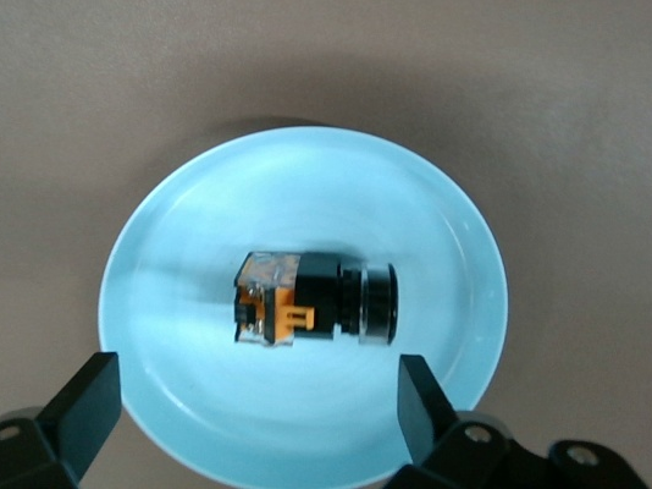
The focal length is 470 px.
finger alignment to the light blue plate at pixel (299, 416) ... Right by 16 millimetres; down by 58 millimetres
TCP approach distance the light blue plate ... 78 millimetres
